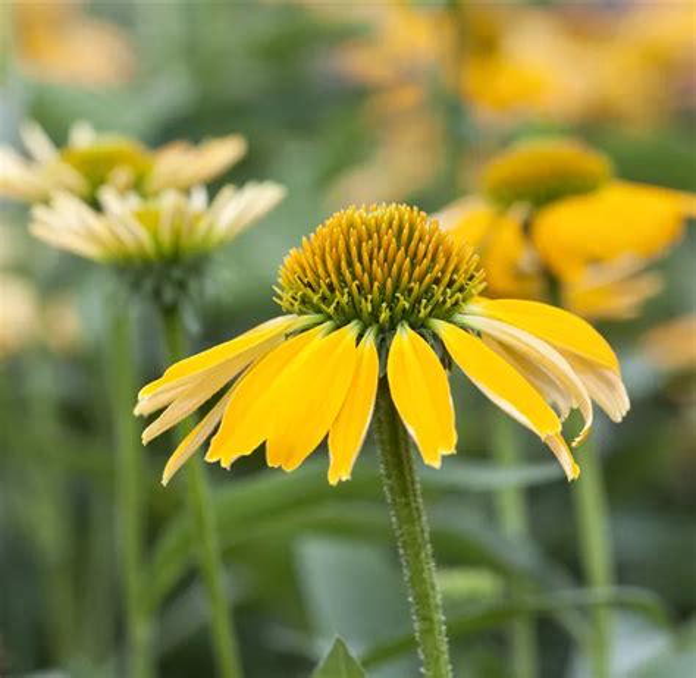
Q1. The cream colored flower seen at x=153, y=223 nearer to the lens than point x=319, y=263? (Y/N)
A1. N

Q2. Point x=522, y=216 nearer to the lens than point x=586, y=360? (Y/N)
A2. N

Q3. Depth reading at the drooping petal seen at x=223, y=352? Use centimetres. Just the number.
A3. 36.7

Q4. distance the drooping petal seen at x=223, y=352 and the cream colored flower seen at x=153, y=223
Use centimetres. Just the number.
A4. 10.3

